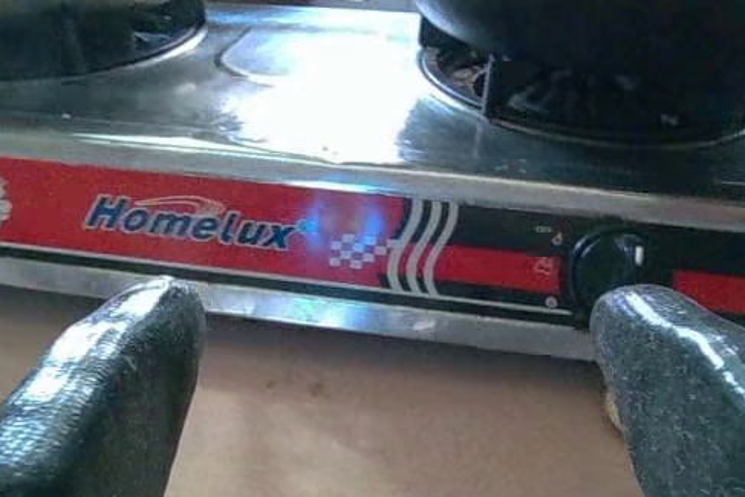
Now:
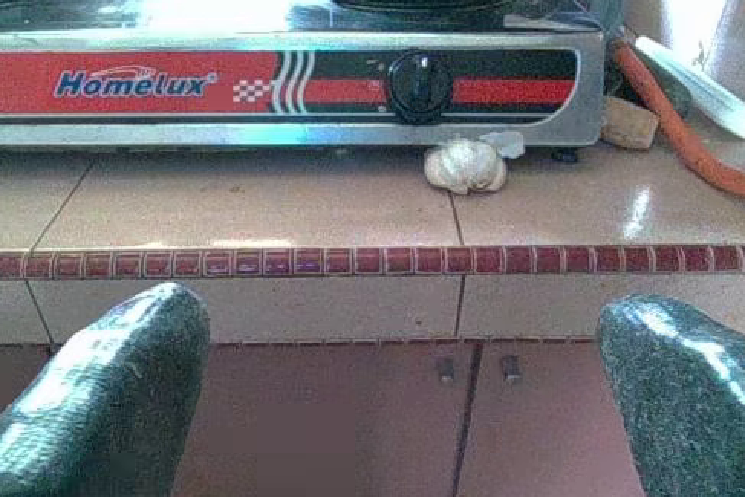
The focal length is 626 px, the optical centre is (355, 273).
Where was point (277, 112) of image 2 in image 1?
[393, 288]
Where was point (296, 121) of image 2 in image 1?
[418, 305]
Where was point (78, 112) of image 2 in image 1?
[113, 253]
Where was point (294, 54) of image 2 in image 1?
[428, 205]
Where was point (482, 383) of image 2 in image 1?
out of view
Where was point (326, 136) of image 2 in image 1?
[461, 333]
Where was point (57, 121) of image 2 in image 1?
[83, 262]
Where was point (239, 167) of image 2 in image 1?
[326, 346]
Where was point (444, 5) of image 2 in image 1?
[647, 137]
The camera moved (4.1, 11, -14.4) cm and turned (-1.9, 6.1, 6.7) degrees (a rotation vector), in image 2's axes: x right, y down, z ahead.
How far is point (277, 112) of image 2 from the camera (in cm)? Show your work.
Match in image 1: (393, 288)
Lens distortion: small
Without the rotation = (393, 288) rotated by (1.9, -6.1, -6.7) degrees = (327, 267)
Parallax in y = 267 − 112 = 155 px
Pixels from centre = 267 − 273 = -6 px
Depth = (focal length × move down − pixels from centre × move ahead) / parallax = (626 × 11 − (-6) × (-14.4)) / 155 = (6886 − 86.4) / 155 = 6799.6 / 155 = 43.9 cm
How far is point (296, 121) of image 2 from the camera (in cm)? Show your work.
Match in image 1: (418, 305)
Lens distortion: small
Without the rotation = (418, 305) rotated by (1.9, -6.1, -6.7) degrees = (353, 280)
Parallax in y = 280 − 121 = 159 px
Pixels from centre = 280 − 273 = 7 px
Depth = (focal length × move down − pixels from centre × move ahead) / parallax = (626 × 11 − 7 × (-14.4)) / 159 = (6886 − (-100.8)) / 159 = 6986.8 / 159 = 43.9 cm
